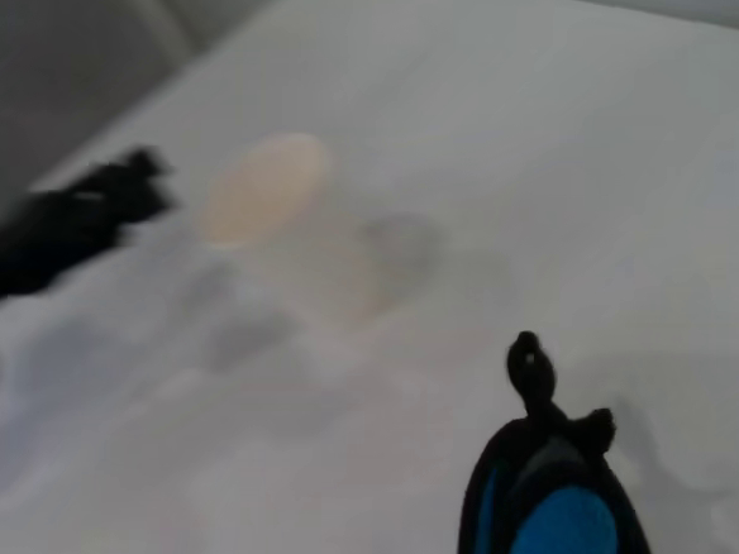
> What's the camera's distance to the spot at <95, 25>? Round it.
79 cm.
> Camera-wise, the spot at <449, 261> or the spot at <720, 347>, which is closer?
The spot at <720, 347>.
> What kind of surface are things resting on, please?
A plain white, table-like surface.
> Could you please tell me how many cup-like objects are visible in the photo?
Just one.
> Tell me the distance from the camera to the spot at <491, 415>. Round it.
33 cm.
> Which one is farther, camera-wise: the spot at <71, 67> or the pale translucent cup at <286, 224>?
The spot at <71, 67>.
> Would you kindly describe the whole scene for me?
A pale, cup-like object with a light peach oval end lies on its side, looking blurry against a plain white background surface. A dark, blurry shape reaches in from the left, and a black and blue gripper tip comes up from the bottom right. Soft shadows fall across the surface, and the upper left corner is grey.
